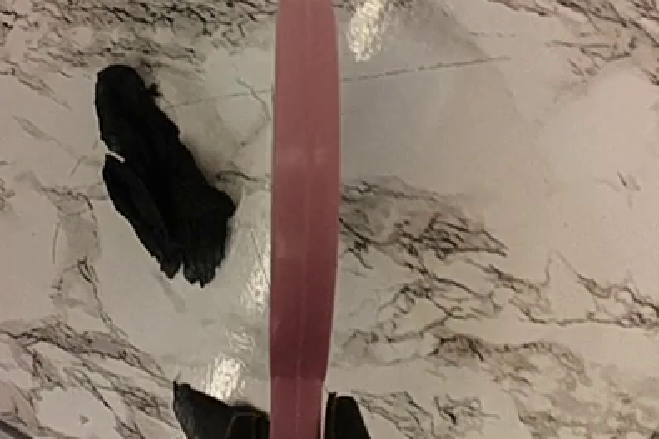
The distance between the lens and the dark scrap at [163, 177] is 25 cm.
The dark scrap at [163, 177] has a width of 4 cm.
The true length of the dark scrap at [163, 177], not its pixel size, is 10 cm.
